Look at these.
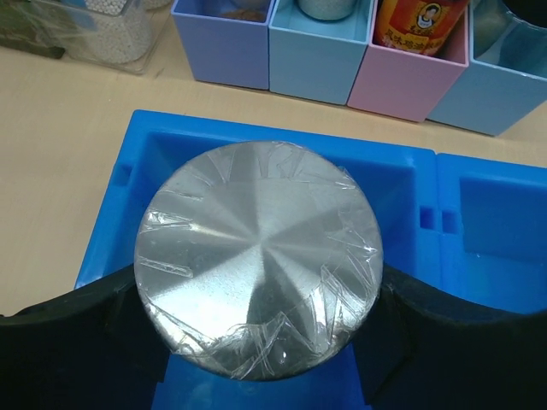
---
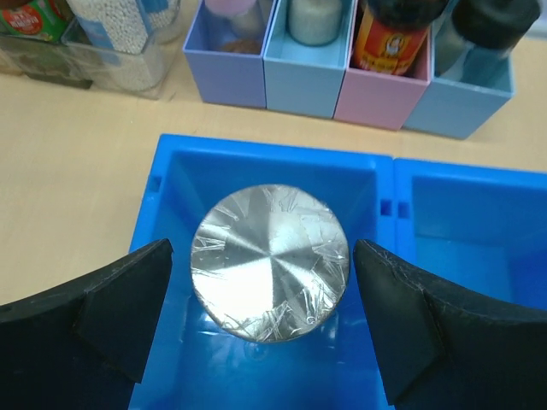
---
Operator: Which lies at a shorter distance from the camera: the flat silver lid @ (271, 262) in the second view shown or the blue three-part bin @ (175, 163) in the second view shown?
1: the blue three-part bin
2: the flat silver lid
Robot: 2
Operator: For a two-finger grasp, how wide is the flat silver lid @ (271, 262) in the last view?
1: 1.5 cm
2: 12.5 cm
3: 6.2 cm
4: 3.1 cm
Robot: 3
